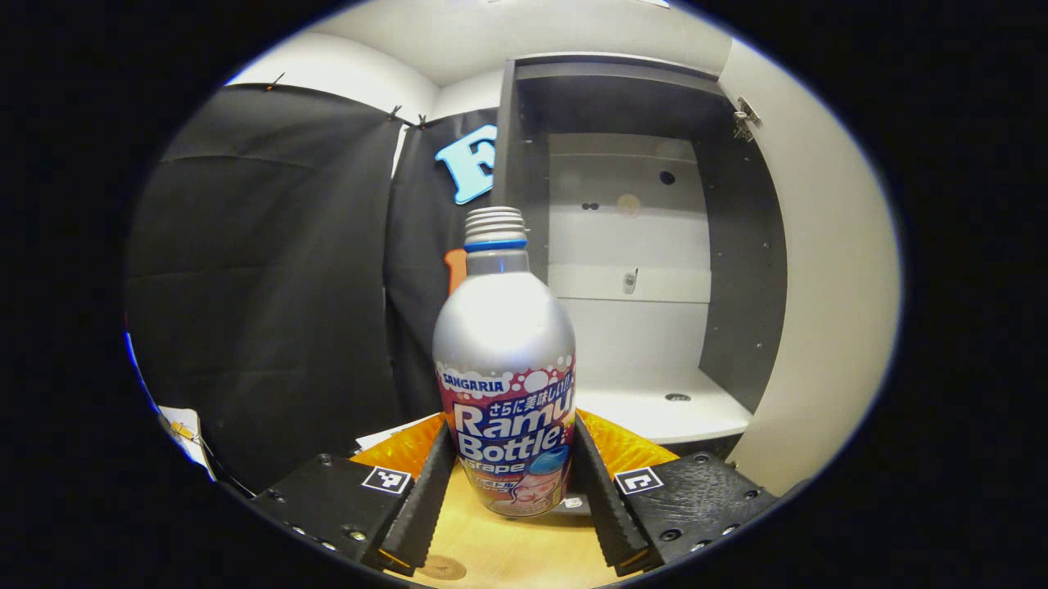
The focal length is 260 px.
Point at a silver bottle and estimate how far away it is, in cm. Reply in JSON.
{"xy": [503, 334], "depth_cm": 8.5}
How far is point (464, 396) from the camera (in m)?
0.085
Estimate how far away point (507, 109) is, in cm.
25.3
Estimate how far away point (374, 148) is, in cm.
73.0
